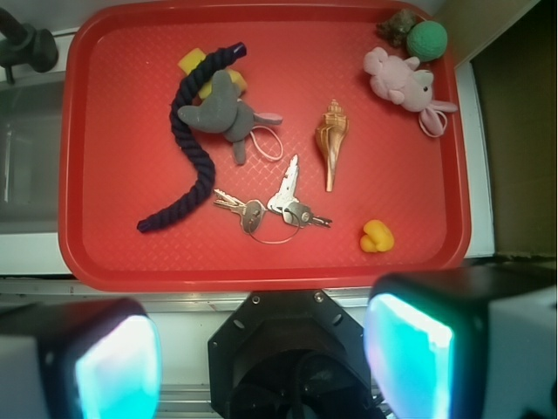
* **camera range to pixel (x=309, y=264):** 28.6 cm
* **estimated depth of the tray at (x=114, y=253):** 28.3 cm
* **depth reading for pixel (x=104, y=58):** 29.4 cm
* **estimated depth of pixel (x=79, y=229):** 28.0 cm
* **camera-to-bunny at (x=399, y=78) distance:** 26.4 cm
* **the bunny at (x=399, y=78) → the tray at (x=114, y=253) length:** 32.5 cm
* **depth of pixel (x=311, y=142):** 29.2 cm
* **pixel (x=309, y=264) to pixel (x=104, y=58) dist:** 30.7 cm
